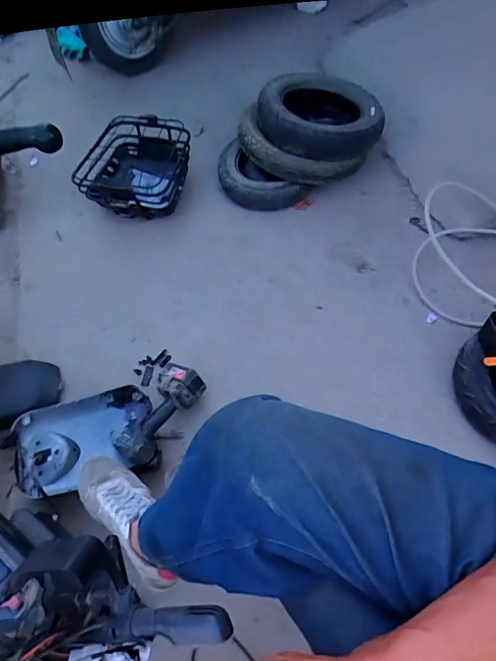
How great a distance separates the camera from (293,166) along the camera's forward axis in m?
1.24

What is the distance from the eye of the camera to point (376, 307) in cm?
121.7

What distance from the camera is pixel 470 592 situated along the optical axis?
34.6cm

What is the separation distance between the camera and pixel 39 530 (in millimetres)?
749

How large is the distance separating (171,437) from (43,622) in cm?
59.6

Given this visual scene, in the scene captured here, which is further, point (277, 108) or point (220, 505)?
point (277, 108)

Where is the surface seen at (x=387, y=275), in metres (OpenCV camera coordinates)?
(0.398, -0.157, 1.272)

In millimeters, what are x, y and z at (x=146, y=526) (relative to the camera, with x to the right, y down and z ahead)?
(-149, 287, 656)

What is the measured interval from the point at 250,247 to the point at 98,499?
0.79 metres

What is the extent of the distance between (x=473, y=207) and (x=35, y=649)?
1.34 metres

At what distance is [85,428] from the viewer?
1.02 meters

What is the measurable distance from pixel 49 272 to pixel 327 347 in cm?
78.6

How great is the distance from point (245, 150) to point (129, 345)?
62.7 centimetres

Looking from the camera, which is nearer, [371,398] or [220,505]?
[220,505]

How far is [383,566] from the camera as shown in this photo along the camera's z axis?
38.5cm

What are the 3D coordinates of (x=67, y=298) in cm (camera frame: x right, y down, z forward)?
(-48.5, -8.5, 119.7)

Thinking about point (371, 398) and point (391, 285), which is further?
point (391, 285)

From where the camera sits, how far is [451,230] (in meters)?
1.27

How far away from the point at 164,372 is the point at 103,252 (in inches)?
18.29

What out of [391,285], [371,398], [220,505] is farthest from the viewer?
[391,285]

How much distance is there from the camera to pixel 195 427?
1.04m

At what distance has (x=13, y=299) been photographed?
1209 millimetres

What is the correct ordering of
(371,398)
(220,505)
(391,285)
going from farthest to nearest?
(391,285) → (371,398) → (220,505)
